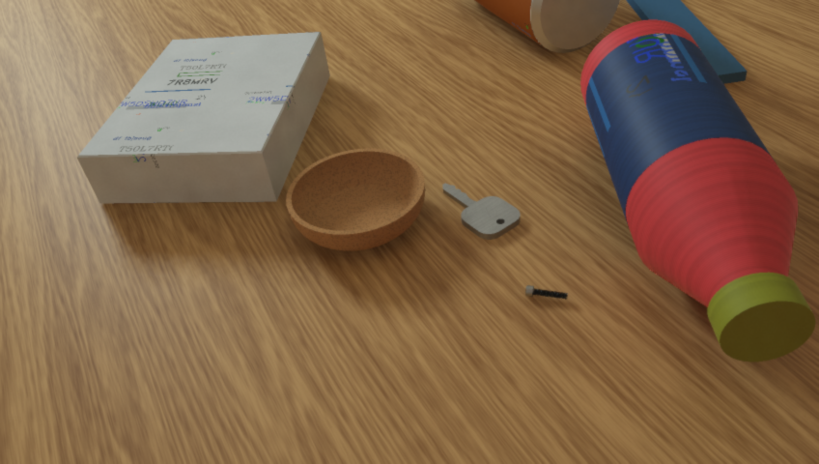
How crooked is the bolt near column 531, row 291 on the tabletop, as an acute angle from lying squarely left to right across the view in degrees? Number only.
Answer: 18
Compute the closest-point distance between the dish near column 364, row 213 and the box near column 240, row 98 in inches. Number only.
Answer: 0.6
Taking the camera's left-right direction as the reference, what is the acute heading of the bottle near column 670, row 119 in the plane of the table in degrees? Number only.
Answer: 90
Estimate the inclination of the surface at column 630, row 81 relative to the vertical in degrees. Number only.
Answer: 54
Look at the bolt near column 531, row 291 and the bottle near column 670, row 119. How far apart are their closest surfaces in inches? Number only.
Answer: 1.3
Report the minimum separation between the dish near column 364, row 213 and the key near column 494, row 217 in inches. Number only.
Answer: 0.5
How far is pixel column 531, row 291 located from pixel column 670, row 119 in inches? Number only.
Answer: 3.5
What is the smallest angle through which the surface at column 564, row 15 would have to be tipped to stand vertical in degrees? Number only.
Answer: 0
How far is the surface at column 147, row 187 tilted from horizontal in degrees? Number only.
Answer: 90
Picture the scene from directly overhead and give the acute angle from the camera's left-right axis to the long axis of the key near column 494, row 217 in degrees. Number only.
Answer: 53
